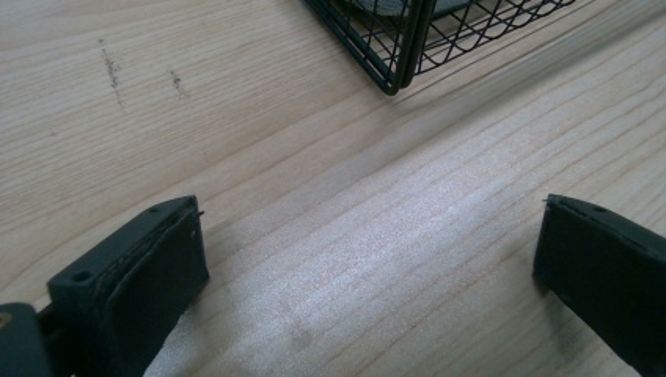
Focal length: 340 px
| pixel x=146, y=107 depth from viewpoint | 12.5 centimeters |
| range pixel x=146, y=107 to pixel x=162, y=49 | 3.0 centimeters |
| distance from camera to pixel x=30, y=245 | 10.2 centimeters |
